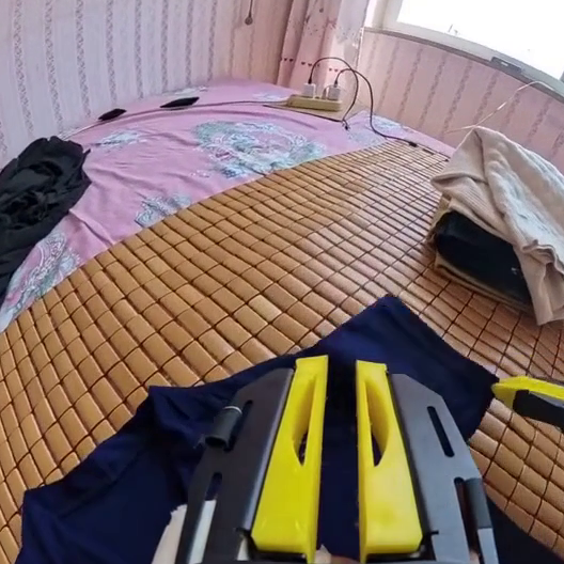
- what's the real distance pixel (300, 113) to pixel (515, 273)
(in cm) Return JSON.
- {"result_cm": 89}
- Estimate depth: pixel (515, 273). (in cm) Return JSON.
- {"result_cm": 33}
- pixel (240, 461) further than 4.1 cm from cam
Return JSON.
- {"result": true}
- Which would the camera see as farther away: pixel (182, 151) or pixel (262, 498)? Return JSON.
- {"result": "pixel (182, 151)"}
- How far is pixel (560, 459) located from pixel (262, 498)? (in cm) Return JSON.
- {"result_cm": 35}
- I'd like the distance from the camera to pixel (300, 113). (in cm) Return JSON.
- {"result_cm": 97}
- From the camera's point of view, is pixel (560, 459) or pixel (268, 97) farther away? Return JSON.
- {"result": "pixel (268, 97)"}
